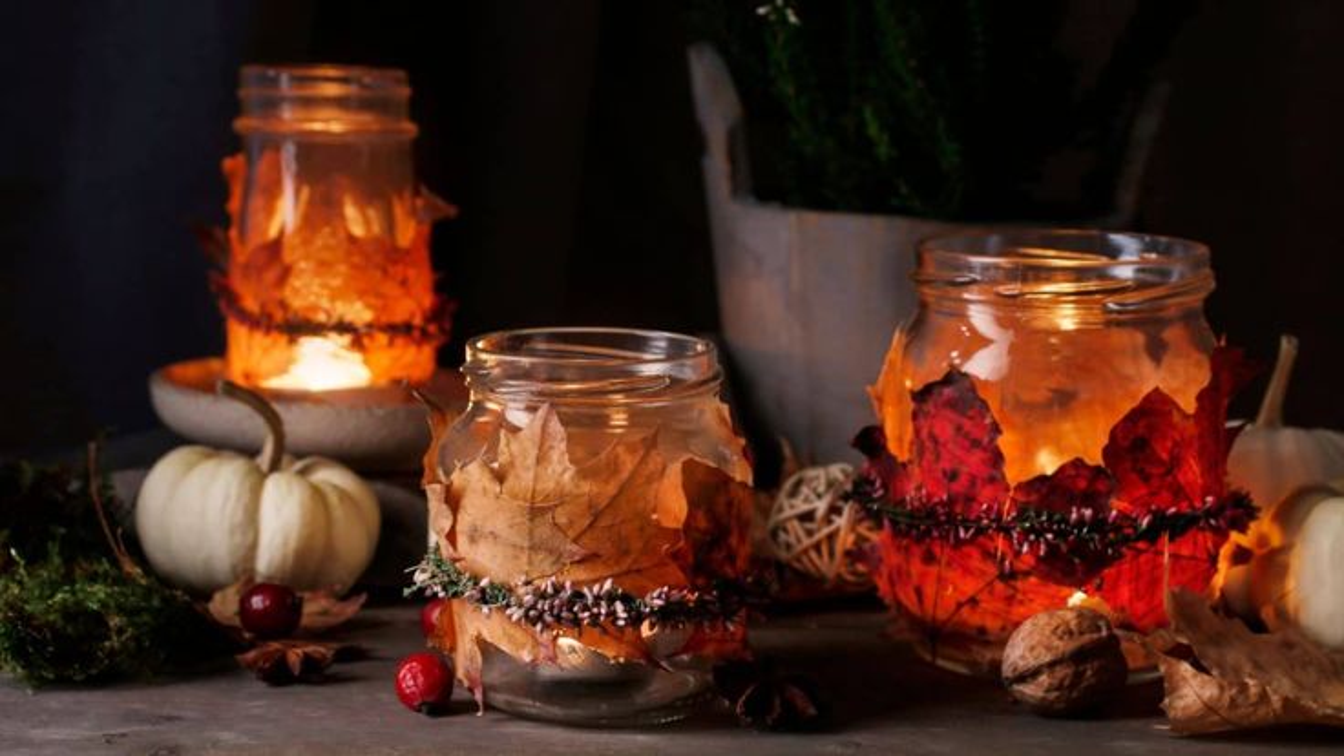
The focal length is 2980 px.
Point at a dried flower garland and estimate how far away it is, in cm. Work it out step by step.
Location: (1052, 523)
Edges: (851, 493), (1249, 523)
Apparent size = √((1249 - 851)² + (523 - 493)²) = 399 px
Real size ≈ 12.6 cm
Distance = focal length × real size / apparent size = 2980 × 12.6 / 399 = 94.1 cm
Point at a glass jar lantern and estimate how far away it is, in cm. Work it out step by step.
Location: (1047, 435)
Edges: (974, 669), (1109, 234)
Apparent size = √((1109 - 974)² + (669 - 234)²) = 455 px
Real size ≈ 14.6 cm
Distance = focal length × real size / apparent size = 2980 × 14.6 / 455 = 95.6 cm
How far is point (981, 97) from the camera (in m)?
1.14
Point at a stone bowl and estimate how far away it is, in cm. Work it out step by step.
Location: (307, 417)
Edges: (150, 399), (461, 409)
Apparent size = √((461 - 150)² + (409 - 399)²) = 311 px
Real size ≈ 11.5 cm
Distance = focal length × real size / apparent size = 2980 × 11.5 / 311 = 110.2 cm
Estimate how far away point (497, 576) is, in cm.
90.9
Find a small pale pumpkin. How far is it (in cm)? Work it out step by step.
Location: (256, 515)
Edges: (136, 504), (378, 525)
Apparent size = √((378 - 136)² + (525 - 504)²) = 243 px
Real size ≈ 8.6 cm
Distance = focal length × real size / apparent size = 2980 × 8.6 / 243 = 105.5 cm
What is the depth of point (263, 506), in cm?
105.3
